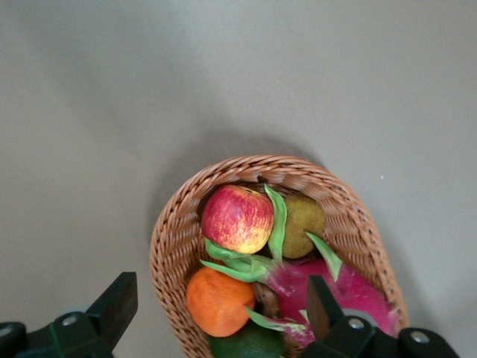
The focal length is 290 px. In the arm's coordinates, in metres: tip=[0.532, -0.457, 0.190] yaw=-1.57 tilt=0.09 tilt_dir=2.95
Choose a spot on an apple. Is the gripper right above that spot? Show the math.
Apple: pixel (237, 214)
Going straight down, the gripper lands at: (231, 229)
Error right in the image ≈ 0.006 m
Error up in the image ≈ 0.013 m
Image right, in the arm's axes = (cos(yaw), sin(yaw)) = (cos(-1.57), sin(-1.57)) = (0.001, -1.000)
Image up, in the arm's axes = (-sin(yaw), cos(yaw)) = (1.000, 0.001)
Move = error right · image right + error up · image up = 0.006 · (0.001, -1.000) + 0.013 · (1.000, 0.001) = (0.013, -0.006) m
Target = tip + move = (0.532, -0.457) + (0.013, -0.006) = (0.545, -0.463) m
Length of the move = √(0.013² + (-0.006)²) = 0.014 m
Lined up (within 0.02 m)? 0.014 < 0.02, so yes
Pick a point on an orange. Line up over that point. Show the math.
Orange: pixel (218, 297)
Going straight down, the gripper lands at: (231, 229)
Error right in the image ≈ -0.017 m
Error up in the image ≈ -0.078 m
Image right, in the arm's axes = (cos(yaw), sin(yaw)) = (cos(-1.57), sin(-1.57)) = (0.001, -1.000)
Image up, in the arm's axes = (-sin(yaw), cos(yaw)) = (1.000, 0.001)
Move = error right · image right + error up · image up = -0.017 · (0.001, -1.000) + (-0.078) · (1.000, 0.001) = (-0.078, 0.017) m
Target = tip + move = (0.532, -0.457) + (-0.078, 0.017) = (0.454, -0.440) m
Length of the move = √((-0.078)² + 0.017²) = 0.080 m
Lined up to begin with (within 0.02 m)? 0.080 ≥ 0.02, so no
